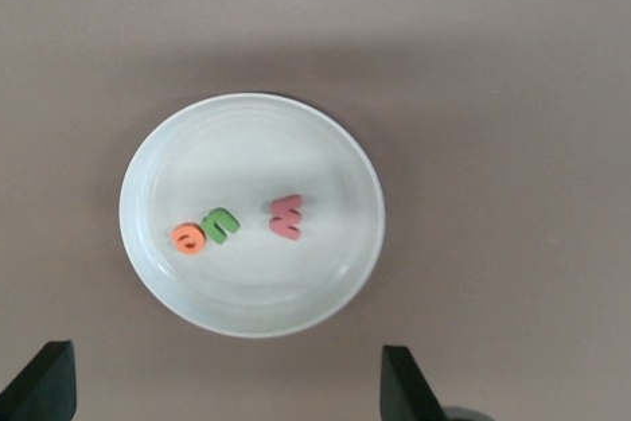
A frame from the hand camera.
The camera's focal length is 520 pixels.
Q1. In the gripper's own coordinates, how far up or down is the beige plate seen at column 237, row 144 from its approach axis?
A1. up: 1.9 inches

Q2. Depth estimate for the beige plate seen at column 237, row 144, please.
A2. around 15.7 inches

